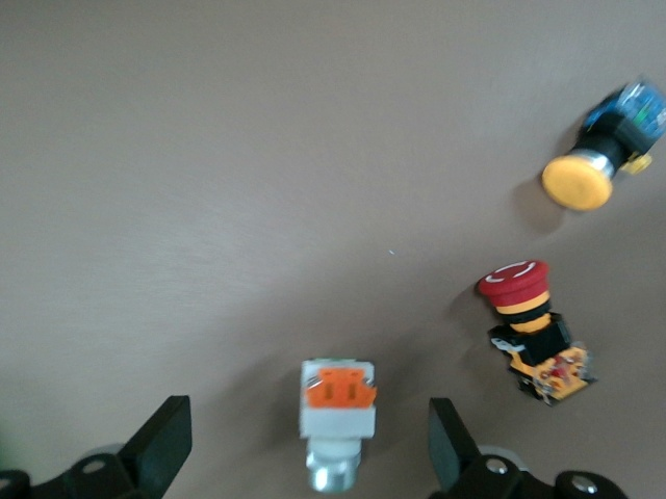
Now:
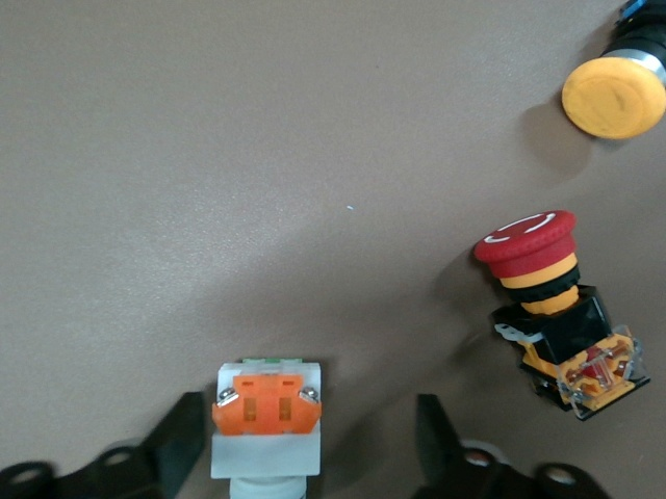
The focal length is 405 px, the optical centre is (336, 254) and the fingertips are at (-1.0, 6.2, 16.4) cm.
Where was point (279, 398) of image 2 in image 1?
[348, 384]
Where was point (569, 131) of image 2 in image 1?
[547, 202]
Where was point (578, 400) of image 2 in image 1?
[548, 392]
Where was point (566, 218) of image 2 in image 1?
[543, 267]
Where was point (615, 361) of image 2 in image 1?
[573, 366]
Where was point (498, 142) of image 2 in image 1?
[496, 208]
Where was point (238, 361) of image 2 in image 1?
[312, 358]
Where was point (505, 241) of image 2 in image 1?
[500, 282]
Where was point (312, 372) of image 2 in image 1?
[368, 368]
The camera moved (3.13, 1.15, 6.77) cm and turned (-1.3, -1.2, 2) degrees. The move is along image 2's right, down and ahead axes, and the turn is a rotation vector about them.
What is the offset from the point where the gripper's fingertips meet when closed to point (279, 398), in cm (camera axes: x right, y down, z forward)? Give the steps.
Match in image 1: (348, 384)
Lens distortion: small
Corrected for the turn = (348, 384) rotated by (1.3, 1.2, -2) degrees = (361, 373)
Shift in x = 361 - 279 = 82 px
Pixels from centre = 361 - 336 = 25 px
Depth = (focal length × move right - pixels from centre × move ahead) / shift = (405 × 3.13 - 25 × 6.77) / 82 = (1267.65 - 169.25) / 82 = 1098.4 / 82 = 13.4 cm
Right of the camera = (x - centre x) × depth / focal length = (279 - 336) × 13.4 / 405 = -1.9 cm
Down from the camera = (y - centre y) × depth / focal length = (398 - 254) × 13.4 / 405 = 4.8 cm
From the fingertips = (right, down, depth) - fingertips = (-1.9, 4.8, 13.4) - (-1.0, 6.2, 16.4) = (-0.9, -1.4, -3.0) cm
Would closing now pinch that exact spot? maybe
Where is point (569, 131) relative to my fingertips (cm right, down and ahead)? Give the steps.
Match in image 1: (547, 202)
Lens distortion: small
Corrected for the turn = (547, 202) rotated by (1.3, 1.2, -2) degrees = (557, 184)
Shift in y = 184 - 131 = 53 px
Pixels from centre = 184 - 254 = -70 px
Depth = (focal length × move down - pixels from centre × move ahead) / shift = (405 × 1.15 - (-70) × 6.77) / 53 = (465.75 - (-473.9)) / 53 = 939.65 / 53 = 17.7 cm
Right of the camera = (x - centre x) × depth / focal length = (569 - 336) × 17.7 / 405 = 10.2 cm
Down from the camera = (y - centre y) × depth / focal length = (131 - 254) × 17.7 / 405 = -5.4 cm
From the fingertips = (right, down, depth) - fingertips = (10.2, -5.4, 17.7) - (-1.0, 6.2, 16.4) = (11.2, -11.6, 1.3) cm
Would closing now pinch that exact spot? no
